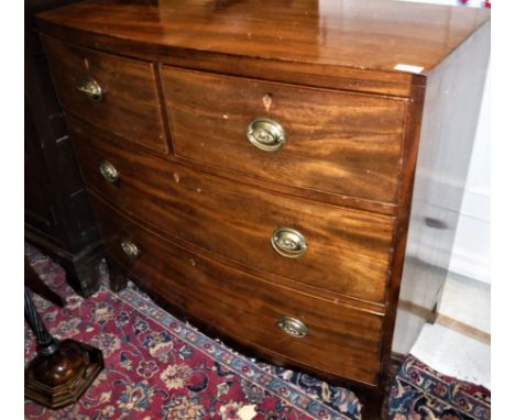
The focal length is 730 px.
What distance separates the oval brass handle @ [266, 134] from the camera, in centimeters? ~163.7 centimeters.
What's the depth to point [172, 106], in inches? ~69.6 inches.
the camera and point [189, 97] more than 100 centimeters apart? Yes.
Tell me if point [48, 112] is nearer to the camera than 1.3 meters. No.
